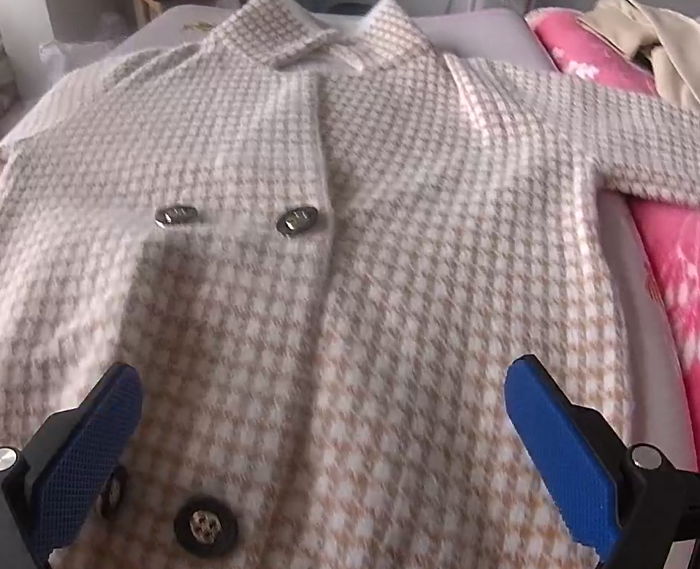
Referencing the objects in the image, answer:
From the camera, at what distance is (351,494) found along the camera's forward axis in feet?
0.563

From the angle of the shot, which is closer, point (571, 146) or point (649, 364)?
point (649, 364)

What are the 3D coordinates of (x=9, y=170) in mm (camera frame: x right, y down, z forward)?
(-284, -89, 288)

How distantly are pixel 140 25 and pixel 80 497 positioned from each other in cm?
189.6

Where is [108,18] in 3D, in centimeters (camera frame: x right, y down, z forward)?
(-92.0, -100.3, 131.7)

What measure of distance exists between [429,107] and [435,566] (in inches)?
14.36

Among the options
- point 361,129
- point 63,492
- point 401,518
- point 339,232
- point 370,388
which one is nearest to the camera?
point 63,492

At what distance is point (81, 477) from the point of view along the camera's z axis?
0.235ft

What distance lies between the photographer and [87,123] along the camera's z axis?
0.341 metres

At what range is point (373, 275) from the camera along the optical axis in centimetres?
25.1

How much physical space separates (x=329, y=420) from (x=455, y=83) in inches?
14.11

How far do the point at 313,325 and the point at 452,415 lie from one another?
82mm

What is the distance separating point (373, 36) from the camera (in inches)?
18.02

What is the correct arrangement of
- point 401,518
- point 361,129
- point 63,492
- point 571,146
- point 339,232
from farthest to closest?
point 361,129
point 571,146
point 339,232
point 401,518
point 63,492

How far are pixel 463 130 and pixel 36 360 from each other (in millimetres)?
363

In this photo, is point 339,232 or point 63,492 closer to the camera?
point 63,492

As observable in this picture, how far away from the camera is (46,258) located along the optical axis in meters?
0.228

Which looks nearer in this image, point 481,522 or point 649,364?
point 481,522

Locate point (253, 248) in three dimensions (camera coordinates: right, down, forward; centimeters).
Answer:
(-5.4, -2.0, 24.8)

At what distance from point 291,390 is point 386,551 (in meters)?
0.085

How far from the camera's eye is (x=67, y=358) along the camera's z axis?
191 mm

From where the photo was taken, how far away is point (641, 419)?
19.8cm

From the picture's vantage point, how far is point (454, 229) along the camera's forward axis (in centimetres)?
27.8
